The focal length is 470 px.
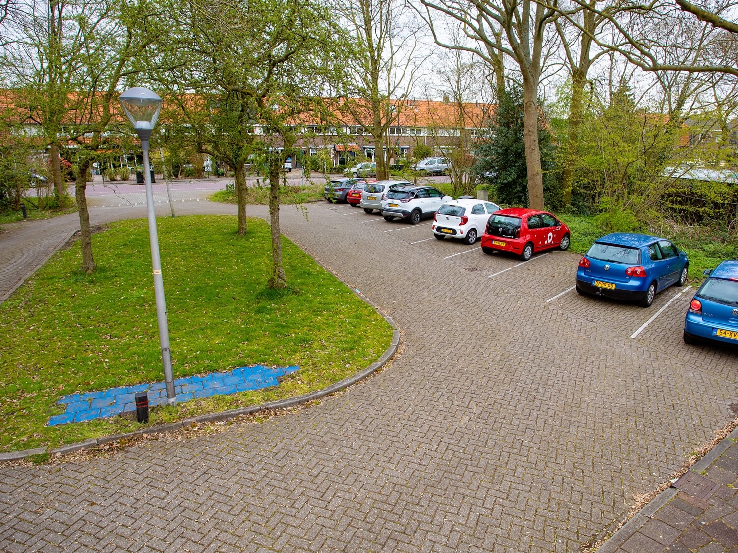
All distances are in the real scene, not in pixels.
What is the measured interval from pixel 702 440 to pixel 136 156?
12.3 metres

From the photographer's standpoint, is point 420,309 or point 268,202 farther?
point 268,202

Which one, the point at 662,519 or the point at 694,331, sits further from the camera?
the point at 694,331

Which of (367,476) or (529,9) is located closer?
(367,476)

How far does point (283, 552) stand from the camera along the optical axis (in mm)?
4138

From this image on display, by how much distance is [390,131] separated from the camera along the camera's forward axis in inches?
1307

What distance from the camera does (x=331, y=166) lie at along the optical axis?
1010cm

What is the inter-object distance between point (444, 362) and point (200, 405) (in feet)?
12.6

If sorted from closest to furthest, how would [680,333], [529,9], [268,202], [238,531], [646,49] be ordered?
[238,531] → [680,333] → [646,49] → [529,9] → [268,202]

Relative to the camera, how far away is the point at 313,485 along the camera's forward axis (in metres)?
4.96

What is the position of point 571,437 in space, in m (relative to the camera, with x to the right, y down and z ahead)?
(2.51, 2.00, 5.72)

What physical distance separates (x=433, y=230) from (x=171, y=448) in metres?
12.9

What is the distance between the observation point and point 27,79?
33.5 ft

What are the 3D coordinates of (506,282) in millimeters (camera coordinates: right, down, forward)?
(3695, 153, 12457)

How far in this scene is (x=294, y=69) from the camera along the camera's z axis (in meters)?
9.43

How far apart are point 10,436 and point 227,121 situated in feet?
27.3

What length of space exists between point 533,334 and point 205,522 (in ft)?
22.0

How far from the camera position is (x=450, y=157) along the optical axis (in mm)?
25967

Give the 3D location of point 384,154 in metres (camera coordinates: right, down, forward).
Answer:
(1.09, -8.13, 31.22)

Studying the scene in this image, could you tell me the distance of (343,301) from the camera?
34.9ft

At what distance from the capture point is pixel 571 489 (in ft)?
15.9

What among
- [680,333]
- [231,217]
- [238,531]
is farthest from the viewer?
[231,217]

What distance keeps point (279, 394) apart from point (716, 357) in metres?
7.44
